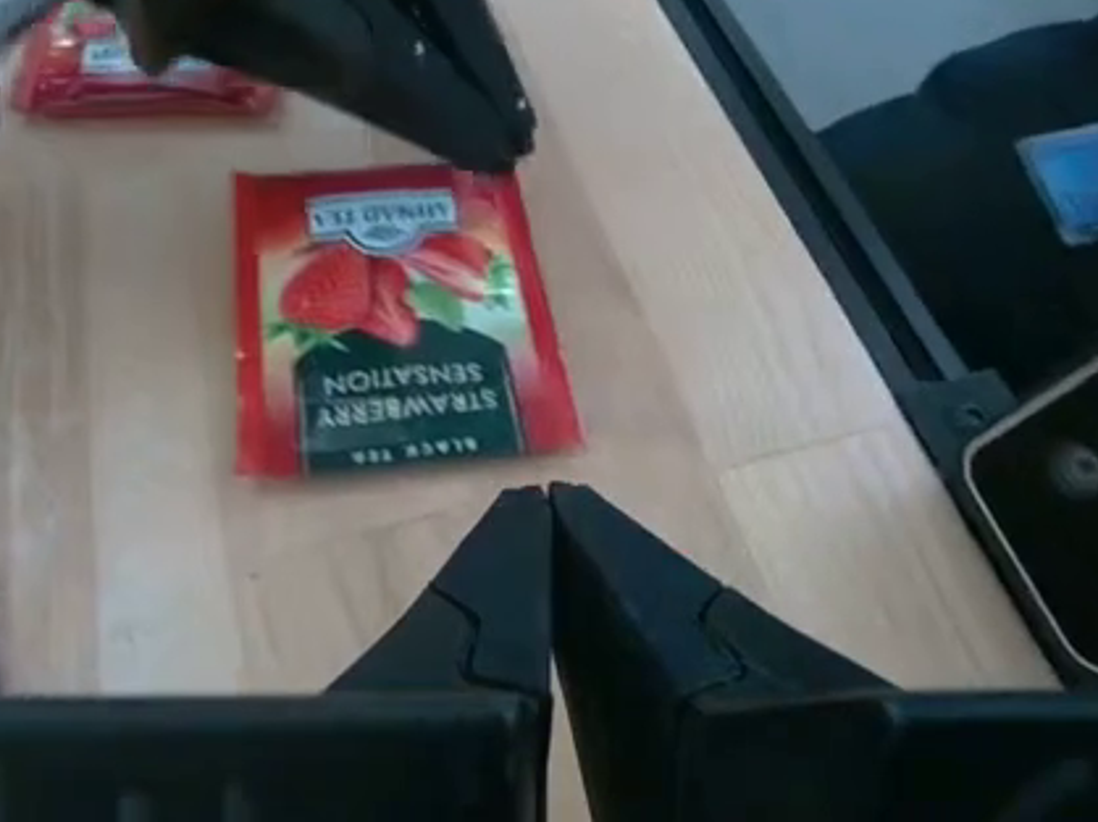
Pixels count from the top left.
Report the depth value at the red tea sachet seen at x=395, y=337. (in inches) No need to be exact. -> around 7 inches
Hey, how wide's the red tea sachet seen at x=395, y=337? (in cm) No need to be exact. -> around 7 centimetres
